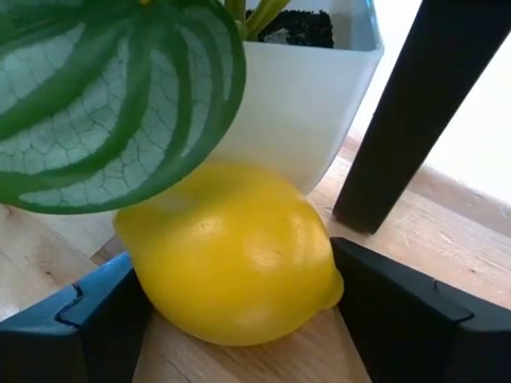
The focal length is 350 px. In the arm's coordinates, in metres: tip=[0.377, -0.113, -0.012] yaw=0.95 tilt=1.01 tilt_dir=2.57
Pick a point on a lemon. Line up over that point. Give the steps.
Lemon: pixel (230, 255)
Spot straight below the gripper: (248, 249)
Offset right in the image ≈ -0.005 m
Offset up in the image ≈ -0.017 m
Image right, in the arm's axes = (cos(yaw), sin(yaw)) = (cos(0.95), sin(0.95)) = (0.582, 0.813)
Image up, in the arm's axes = (-sin(yaw), cos(yaw)) = (-0.813, 0.582)
Move = offset right × image right + offset up × image up = -0.005 × (0.582, 0.813) + (-0.017) × (-0.813, 0.582) = (0.011, -0.014) m
Goal = tip + move = (0.377, -0.113) + (0.011, -0.014) = (0.388, -0.127) m
Distance to move = √(0.011² + (-0.014)²) = 0.018 m
Lined up already (within 0.02 m)? 0.018 < 0.02, so yes
